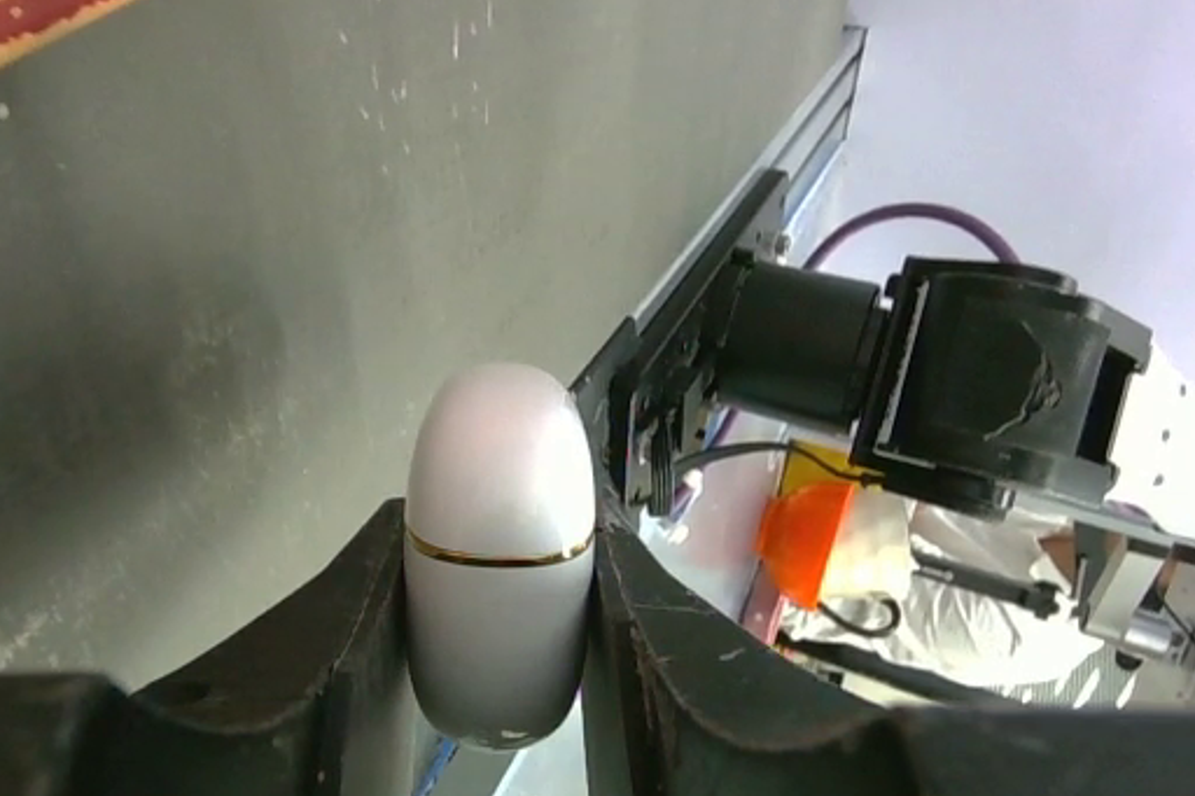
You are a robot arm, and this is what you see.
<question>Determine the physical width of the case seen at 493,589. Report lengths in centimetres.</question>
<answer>About 2.1 centimetres.</answer>
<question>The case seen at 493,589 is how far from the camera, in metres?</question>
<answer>0.098 metres from the camera.</answer>
